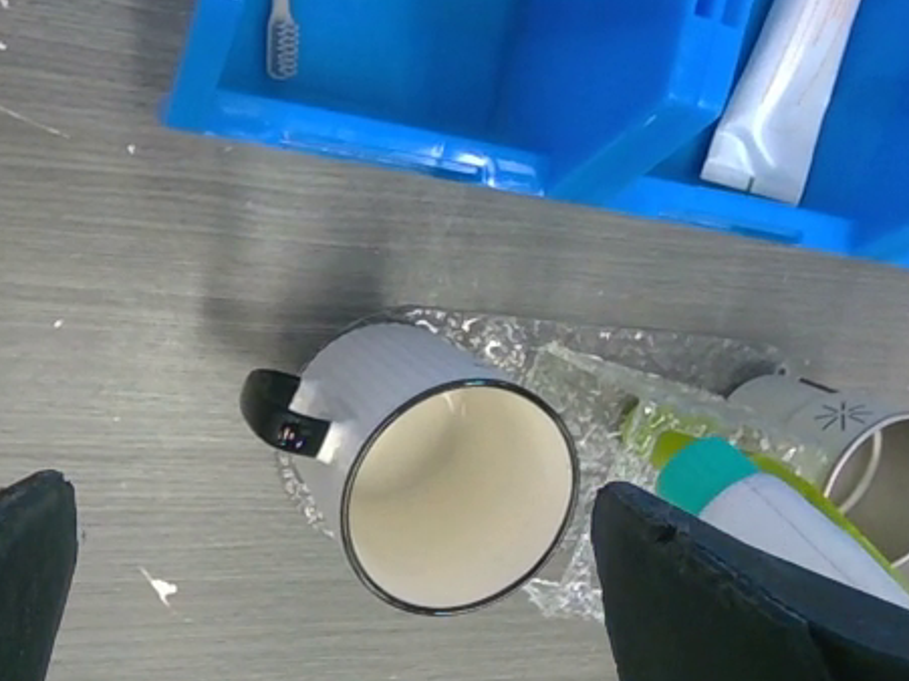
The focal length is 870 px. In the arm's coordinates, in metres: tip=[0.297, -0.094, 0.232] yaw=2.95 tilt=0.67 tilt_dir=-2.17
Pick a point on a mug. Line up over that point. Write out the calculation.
Mug: at (889, 476)
Spot straight below the gripper: (176, 300)
Gap right in the picture ≈ 0.330 m
Gap up in the picture ≈ -0.092 m
Picture right, in the arm's axes = (cos(yaw), sin(yaw)) = (cos(2.95), sin(2.95)) = (-0.982, 0.190)
Picture up, in the arm's axes = (-sin(yaw), cos(yaw)) = (-0.190, -0.982)
Move = gap right * picture right + gap up * picture up = 0.330 * (-0.982, 0.190) + (-0.092) * (-0.190, -0.982) = (-0.307, 0.153) m
New position = tip + move = (0.297, -0.094) + (-0.307, 0.153) = (-0.010, 0.059) m
Length of the move = sqrt((-0.307)^2 + 0.153^2) = 0.343 m
Lined up before moving (within 0.02 m)? 0.343 >= 0.02, so no
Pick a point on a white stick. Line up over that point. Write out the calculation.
White stick: at (776, 107)
Spot straight below the gripper: (176, 300)
Gap right in the picture ≈ 0.259 m
Gap up in the picture ≈ 0.078 m
Picture right, in the arm's axes = (cos(yaw), sin(yaw)) = (cos(2.95), sin(2.95)) = (-0.982, 0.190)
Picture up, in the arm's axes = (-sin(yaw), cos(yaw)) = (-0.190, -0.982)
Move = gap right * picture right + gap up * picture up = 0.259 * (-0.982, 0.190) + 0.078 * (-0.190, -0.982) = (-0.269, -0.027) m
New position = tip + move = (0.297, -0.094) + (-0.269, -0.027) = (0.028, -0.121) m
Length of the move = sqrt((-0.269)^2 + (-0.027)^2) = 0.270 m
Lined up before moving (within 0.02 m)? 0.270 >= 0.02, so no
